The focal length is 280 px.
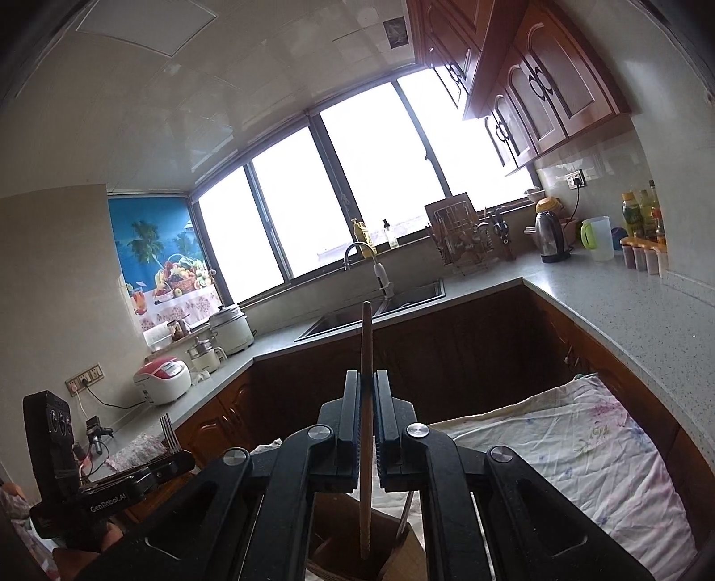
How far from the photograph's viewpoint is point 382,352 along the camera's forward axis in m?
1.27

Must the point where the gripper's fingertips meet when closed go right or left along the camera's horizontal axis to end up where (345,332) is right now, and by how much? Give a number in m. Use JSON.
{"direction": "left", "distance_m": 0.083}

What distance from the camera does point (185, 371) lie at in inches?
47.81

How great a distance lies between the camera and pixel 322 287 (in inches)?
74.36

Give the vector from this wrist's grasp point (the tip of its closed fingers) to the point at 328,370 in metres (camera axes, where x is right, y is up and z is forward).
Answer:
(-0.176, -0.286, 1.231)

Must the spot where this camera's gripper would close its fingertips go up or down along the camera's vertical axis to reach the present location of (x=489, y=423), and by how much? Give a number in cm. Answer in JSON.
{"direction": "down", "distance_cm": 17.5}

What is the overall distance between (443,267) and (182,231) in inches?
83.62

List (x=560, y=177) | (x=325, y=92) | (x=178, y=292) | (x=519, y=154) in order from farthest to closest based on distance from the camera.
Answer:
(x=178, y=292) → (x=325, y=92) → (x=560, y=177) → (x=519, y=154)

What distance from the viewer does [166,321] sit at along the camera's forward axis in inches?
63.93

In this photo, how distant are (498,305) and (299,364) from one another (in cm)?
100.4

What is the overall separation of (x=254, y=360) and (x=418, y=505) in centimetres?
132.7

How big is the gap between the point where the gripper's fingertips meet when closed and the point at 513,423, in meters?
0.42

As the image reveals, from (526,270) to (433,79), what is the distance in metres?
1.56

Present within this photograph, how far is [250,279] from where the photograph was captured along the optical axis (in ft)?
7.30

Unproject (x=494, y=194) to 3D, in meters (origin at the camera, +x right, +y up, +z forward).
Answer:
(0.877, 0.753, 1.585)

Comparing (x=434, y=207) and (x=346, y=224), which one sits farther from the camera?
(x=346, y=224)

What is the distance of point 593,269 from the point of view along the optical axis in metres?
0.73

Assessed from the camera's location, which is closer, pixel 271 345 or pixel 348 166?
pixel 271 345

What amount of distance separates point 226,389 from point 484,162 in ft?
6.81

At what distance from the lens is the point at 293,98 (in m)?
1.47

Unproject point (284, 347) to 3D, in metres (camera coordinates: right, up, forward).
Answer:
(-0.420, -0.218, 1.425)

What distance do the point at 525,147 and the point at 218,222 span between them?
2384 mm

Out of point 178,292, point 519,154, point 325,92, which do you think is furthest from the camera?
point 178,292

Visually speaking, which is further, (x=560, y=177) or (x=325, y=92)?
(x=325, y=92)

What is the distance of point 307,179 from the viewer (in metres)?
1.90

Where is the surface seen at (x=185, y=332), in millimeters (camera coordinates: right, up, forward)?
(-1240, -178, 1630)

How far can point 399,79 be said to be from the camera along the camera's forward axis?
150.6 cm
